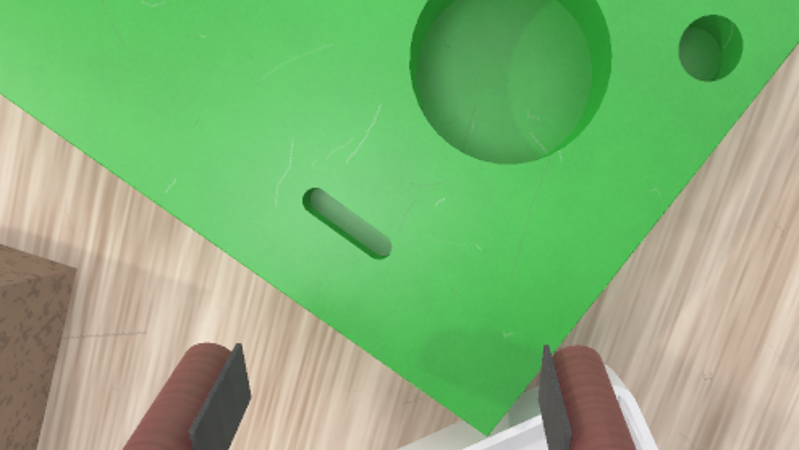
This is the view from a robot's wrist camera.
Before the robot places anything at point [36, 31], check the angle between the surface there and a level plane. 0°
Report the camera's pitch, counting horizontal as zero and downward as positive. 82°
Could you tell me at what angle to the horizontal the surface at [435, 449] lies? 90°
